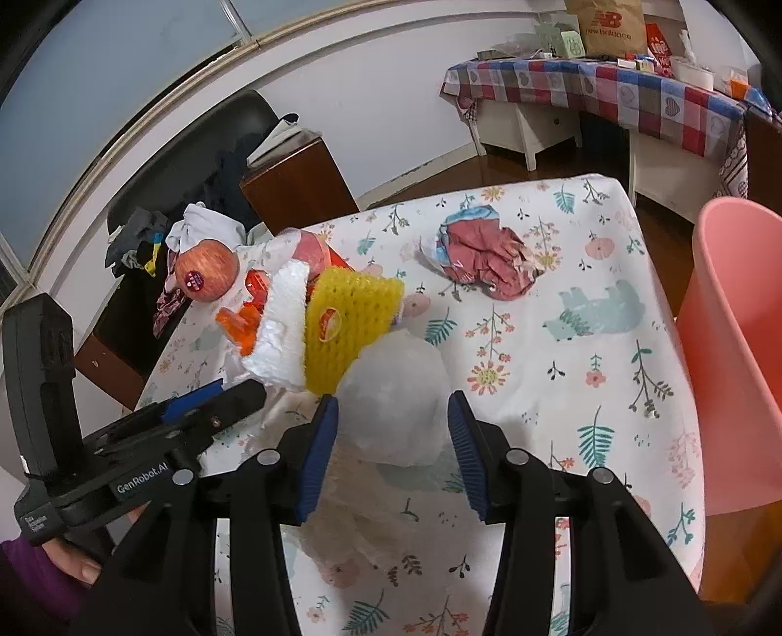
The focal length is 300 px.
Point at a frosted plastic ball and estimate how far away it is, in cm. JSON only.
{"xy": [394, 406], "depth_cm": 10.7}
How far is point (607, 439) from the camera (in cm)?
10.6
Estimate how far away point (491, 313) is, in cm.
17.8
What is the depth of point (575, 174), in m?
1.020
